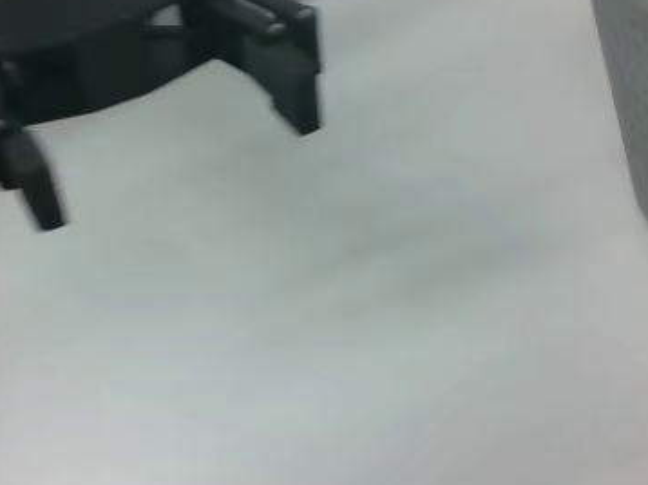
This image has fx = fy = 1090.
Query: In this image, is the surface at <142, 299> over 800 mm away from the camera?
(A) No (B) Yes
Result: (A) No
Query: how far apart the surface at <525, 332> and the surface at <286, 11>
(A) 119 mm (B) 215 mm
Result: (B) 215 mm
Query: For the surface at <129, 169> and the surface at <321, 465>, whose distance to the camera is larger?
(A) the surface at <321, 465> (B) the surface at <129, 169>
Result: (B) the surface at <129, 169>
Query: Let me know the depth of the surface at <286, 11>.
(A) 320 mm (B) 128 mm (C) 202 mm
Result: (A) 320 mm
Query: what is distance between the surface at <156, 219> and the surface at <422, 297>
(A) 195 mm (B) 365 mm (C) 683 mm
Result: (A) 195 mm
